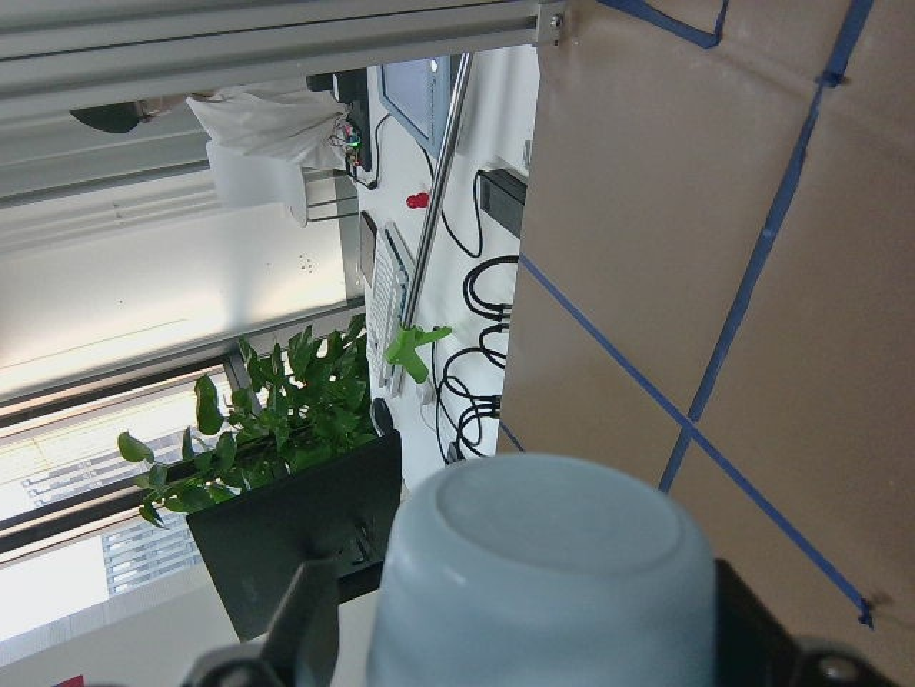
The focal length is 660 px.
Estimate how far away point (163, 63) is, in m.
0.367
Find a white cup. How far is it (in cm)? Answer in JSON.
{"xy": [538, 568], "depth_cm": 13.9}
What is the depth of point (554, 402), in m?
0.664
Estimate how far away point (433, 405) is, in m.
1.245
